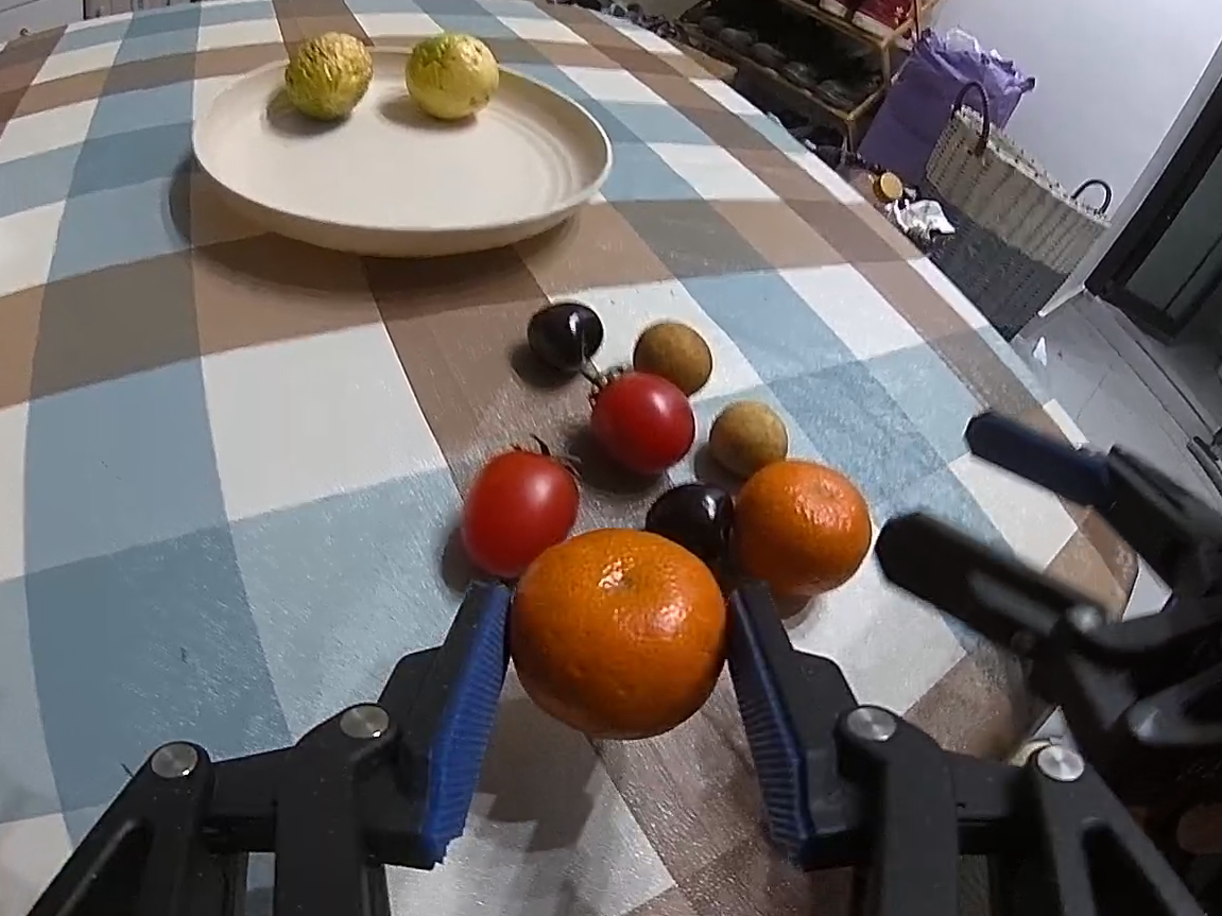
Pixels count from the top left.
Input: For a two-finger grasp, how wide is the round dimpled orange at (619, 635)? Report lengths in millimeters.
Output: 39 mm
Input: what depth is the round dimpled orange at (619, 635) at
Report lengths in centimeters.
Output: 10.6 cm
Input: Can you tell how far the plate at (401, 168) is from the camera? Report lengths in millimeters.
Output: 276 mm
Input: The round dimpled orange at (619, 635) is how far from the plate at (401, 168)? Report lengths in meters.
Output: 0.252 m
